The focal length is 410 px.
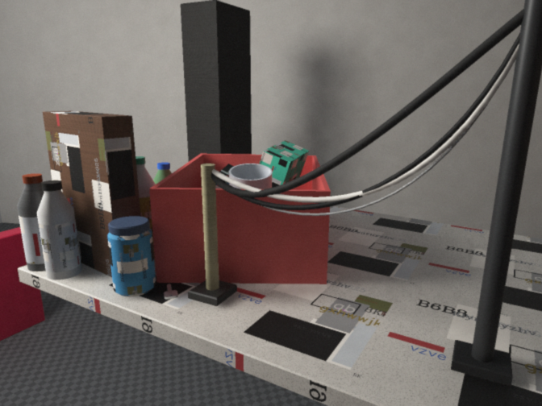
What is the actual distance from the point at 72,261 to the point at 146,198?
181mm

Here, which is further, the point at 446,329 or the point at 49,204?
the point at 49,204

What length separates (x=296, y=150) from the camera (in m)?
0.915

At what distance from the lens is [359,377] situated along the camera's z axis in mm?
481

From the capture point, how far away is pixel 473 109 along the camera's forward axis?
0.430 m

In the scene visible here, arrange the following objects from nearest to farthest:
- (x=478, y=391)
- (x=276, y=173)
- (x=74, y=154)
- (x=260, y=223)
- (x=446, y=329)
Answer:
(x=478, y=391), (x=446, y=329), (x=260, y=223), (x=74, y=154), (x=276, y=173)

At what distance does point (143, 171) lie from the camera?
85.0 cm

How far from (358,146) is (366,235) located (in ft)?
1.640

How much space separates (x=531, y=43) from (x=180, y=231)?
55.9 centimetres

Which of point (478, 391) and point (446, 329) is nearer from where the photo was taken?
point (478, 391)

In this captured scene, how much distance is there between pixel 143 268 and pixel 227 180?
209 millimetres

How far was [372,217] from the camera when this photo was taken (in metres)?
1.106

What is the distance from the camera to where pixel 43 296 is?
2.475 m

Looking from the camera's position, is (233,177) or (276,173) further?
(276,173)

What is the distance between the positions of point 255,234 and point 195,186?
33.3 centimetres

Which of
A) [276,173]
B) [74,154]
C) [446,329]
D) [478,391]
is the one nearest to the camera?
[478,391]

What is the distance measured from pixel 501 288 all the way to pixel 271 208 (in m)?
0.310

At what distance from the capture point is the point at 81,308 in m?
2.334

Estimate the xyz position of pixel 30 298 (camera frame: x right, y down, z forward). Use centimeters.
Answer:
(-121.0, 48.1, 213.0)

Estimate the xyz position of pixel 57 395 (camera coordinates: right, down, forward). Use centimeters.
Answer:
(-84.7, 76.6, 167.6)

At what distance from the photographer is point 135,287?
0.673 metres

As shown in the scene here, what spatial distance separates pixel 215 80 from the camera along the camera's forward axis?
1961 millimetres

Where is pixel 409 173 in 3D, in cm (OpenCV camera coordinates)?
(16.6, -3.5, 47.9)
